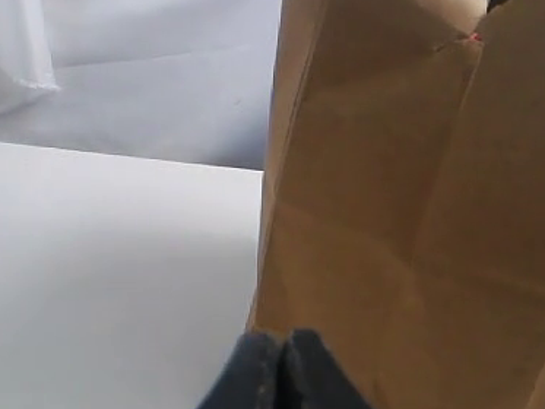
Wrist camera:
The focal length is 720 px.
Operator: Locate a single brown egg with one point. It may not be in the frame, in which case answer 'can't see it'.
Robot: can't see it
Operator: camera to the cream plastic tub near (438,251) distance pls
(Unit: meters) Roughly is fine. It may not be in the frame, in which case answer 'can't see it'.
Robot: can't see it
Operator: Identify the one closer to the camera: the spot at (108,256) or the brown paper bag near (469,196). It may not be in the frame, in which case answer 'can't see it'.
Robot: the brown paper bag near (469,196)
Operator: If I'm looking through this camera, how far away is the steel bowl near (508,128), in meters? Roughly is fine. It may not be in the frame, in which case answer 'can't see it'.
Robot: can't see it
